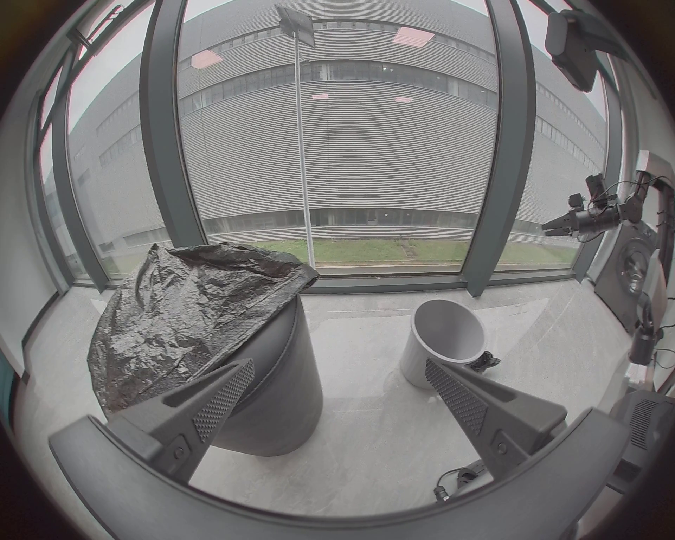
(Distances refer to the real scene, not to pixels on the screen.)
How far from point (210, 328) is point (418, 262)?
935 mm

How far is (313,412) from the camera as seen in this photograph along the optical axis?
14.13 inches

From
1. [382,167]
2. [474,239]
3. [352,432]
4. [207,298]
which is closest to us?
[207,298]

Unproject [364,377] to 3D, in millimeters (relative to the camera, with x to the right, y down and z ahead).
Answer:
(90, 359, 564)

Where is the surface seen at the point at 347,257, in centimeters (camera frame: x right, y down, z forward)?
(4.8, -6.8, 88.8)

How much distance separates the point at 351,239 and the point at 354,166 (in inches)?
12.65

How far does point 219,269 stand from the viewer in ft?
0.824

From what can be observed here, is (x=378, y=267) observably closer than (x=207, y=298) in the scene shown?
No

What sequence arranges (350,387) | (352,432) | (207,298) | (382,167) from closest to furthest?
1. (207,298)
2. (352,432)
3. (350,387)
4. (382,167)

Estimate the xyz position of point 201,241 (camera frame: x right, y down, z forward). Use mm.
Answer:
(-655, -146, 746)

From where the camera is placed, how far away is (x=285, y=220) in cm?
77.0

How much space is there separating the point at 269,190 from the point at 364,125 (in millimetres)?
452

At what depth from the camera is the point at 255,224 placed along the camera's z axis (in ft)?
2.530

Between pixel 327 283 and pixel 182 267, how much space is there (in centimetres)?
69.6

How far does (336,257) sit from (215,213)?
0.618 metres

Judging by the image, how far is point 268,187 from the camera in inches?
26.94

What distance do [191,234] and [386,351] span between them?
96.2 centimetres

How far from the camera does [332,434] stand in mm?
415

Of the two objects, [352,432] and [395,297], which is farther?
[395,297]

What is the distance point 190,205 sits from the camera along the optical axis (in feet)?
2.138

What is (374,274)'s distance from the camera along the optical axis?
3.092ft

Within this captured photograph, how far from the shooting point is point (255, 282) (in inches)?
9.54

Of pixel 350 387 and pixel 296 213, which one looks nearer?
pixel 350 387
